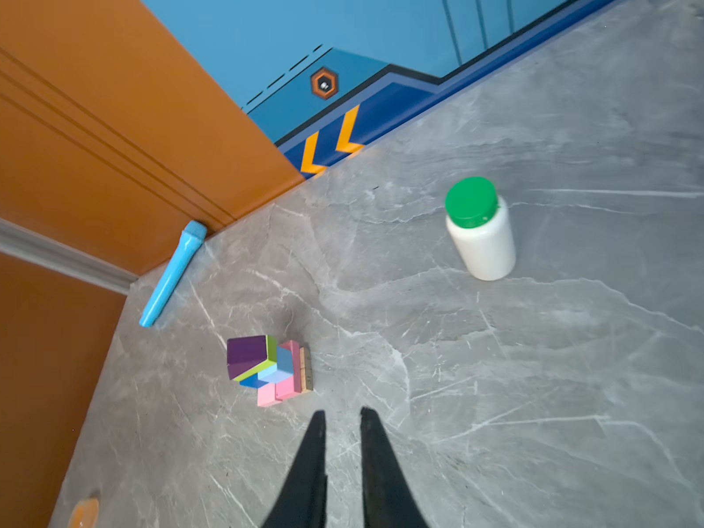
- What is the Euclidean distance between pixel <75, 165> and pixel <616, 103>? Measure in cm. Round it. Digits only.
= 82
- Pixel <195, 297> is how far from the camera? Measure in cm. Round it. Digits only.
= 60
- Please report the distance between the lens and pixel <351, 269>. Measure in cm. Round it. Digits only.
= 42
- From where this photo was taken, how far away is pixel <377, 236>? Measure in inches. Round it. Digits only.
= 16
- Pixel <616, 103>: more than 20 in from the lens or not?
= No.
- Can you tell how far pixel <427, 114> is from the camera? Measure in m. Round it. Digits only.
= 0.47
